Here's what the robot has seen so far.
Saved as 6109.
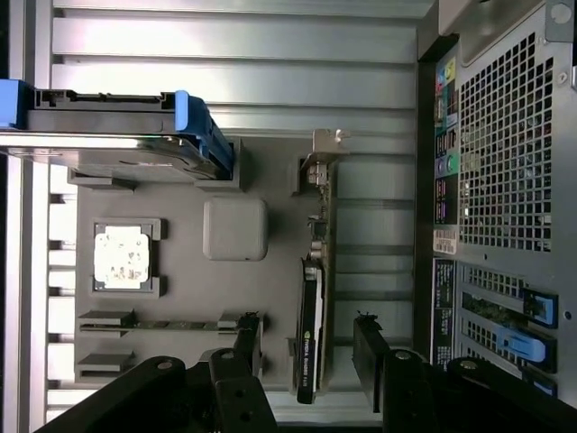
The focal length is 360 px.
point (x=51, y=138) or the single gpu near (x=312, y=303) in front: point (x=51, y=138)
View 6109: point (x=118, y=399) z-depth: 8 centimetres
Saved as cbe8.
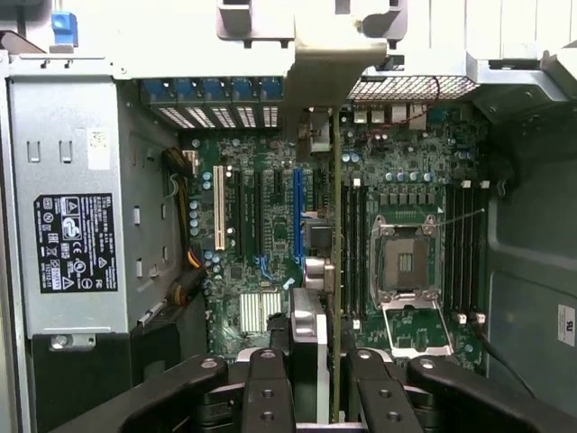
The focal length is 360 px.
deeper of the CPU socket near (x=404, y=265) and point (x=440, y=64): the CPU socket near (x=404, y=265)
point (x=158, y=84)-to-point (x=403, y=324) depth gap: 14 centimetres
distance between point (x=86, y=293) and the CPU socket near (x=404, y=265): 30 centimetres
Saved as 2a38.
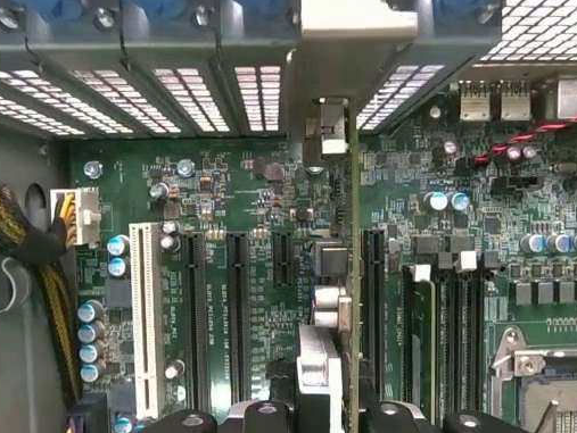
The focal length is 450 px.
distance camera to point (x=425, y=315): 18 centimetres
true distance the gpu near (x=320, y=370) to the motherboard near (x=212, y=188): 11 centimetres
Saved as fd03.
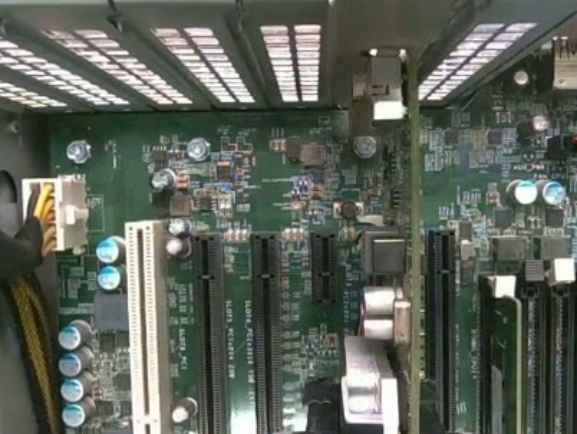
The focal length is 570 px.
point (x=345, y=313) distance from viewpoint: 20 centimetres
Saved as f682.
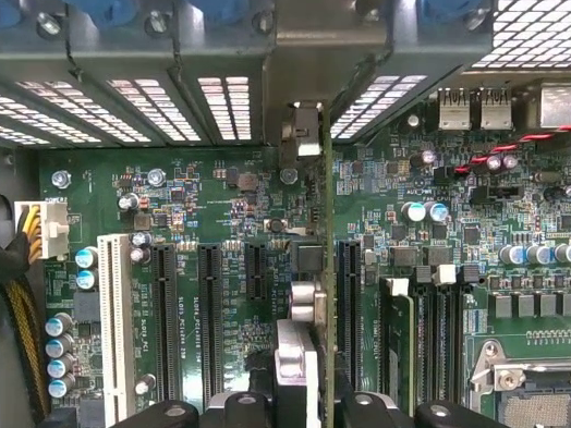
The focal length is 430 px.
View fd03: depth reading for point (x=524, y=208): 20 centimetres
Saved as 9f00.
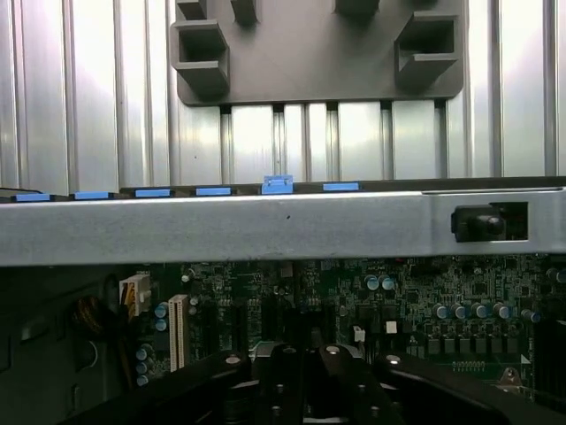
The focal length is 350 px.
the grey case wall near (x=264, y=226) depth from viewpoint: 9 centimetres
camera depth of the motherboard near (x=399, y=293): 24 centimetres
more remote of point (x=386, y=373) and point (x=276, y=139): point (x=276, y=139)
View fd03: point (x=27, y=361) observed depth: 20 centimetres
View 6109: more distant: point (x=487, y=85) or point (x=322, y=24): point (x=322, y=24)
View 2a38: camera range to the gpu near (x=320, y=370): 12 centimetres
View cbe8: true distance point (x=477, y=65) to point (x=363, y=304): 25 centimetres
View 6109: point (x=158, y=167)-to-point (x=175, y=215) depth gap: 9 centimetres
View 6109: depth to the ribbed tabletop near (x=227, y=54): 30 centimetres
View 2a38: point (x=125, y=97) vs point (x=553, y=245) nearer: point (x=125, y=97)
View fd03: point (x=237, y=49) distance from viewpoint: 12 centimetres
